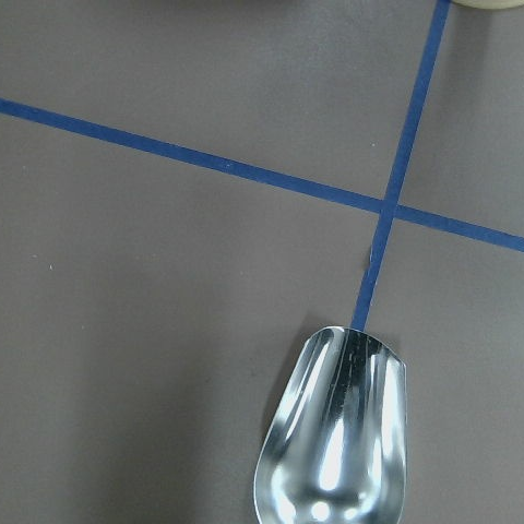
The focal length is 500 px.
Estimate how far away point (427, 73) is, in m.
0.36
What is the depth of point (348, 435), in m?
0.33
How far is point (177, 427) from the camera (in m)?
0.35
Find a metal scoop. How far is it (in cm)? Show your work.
Pixel: (332, 463)
Opposite edges: (271, 425), (405, 425)
Apparent span = 405 - 271 = 134 px
Real span: about 9.1 cm
Depth = focal length * real span / apparent span = 500 * 9.1 / 134 = 34.0 cm
